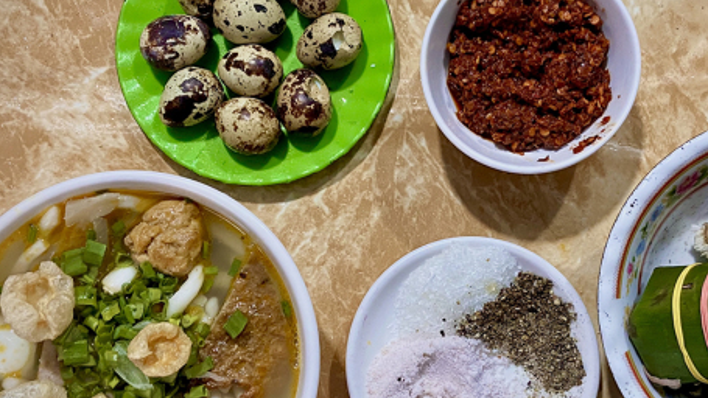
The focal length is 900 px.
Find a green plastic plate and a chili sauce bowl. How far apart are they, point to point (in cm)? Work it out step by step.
Green plastic plate: at (343, 83), depth: about 50.0 cm
Chili sauce bowl: at (615, 64), depth: about 48.3 cm
Offset in the image plane: about 14.8 cm
Depth offset = 50.0 - 48.3 = 1.7 cm
Distance = sqrt(offset in the image plane^2 + depth offset^2) = sqrt(14.8^2 + 1.7^2) = 14.9 cm
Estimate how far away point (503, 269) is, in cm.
47.9
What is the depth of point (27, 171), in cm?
51.1
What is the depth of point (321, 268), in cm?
50.7
